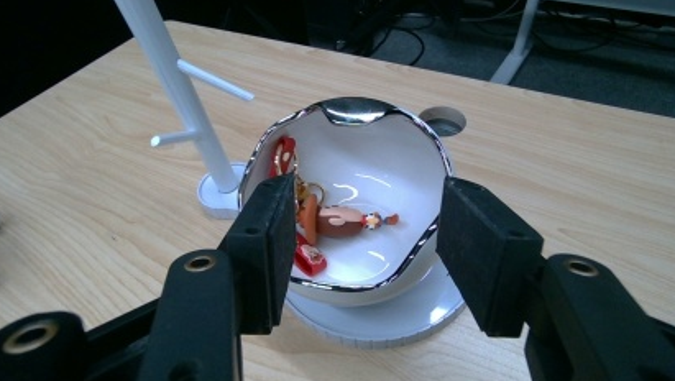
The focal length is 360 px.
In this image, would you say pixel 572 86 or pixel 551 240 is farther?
pixel 572 86

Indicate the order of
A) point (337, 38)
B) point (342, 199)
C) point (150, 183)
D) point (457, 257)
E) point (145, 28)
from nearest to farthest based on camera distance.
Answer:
point (457, 257) < point (145, 28) < point (342, 199) < point (150, 183) < point (337, 38)

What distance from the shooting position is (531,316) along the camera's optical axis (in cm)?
7.3

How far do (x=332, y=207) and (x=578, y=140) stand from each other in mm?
250

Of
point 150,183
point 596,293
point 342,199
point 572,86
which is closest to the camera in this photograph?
point 596,293

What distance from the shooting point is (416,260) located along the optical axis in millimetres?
187

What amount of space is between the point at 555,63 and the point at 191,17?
144.0cm

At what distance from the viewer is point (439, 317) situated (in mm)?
232

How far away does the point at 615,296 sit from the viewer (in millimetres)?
60

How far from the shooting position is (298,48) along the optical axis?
50.7cm

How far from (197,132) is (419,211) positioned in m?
0.18

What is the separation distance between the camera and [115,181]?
14.86 inches

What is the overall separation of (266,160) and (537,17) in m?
1.93

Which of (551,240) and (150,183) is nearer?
(551,240)

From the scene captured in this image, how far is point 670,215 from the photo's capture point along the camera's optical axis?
10.74 inches

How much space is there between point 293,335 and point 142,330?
0.644 feet

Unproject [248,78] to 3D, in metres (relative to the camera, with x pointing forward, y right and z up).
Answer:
(0.475, -0.118, 0.150)

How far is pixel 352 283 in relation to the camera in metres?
0.25

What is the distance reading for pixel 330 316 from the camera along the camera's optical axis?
241mm

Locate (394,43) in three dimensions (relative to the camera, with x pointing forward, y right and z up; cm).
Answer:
(168.6, 27.3, 69.5)

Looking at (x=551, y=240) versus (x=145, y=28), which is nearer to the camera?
(x=145, y=28)

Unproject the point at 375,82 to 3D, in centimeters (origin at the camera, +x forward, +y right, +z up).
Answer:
(43.2, 4.6, 13.0)

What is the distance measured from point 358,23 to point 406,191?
1.58m
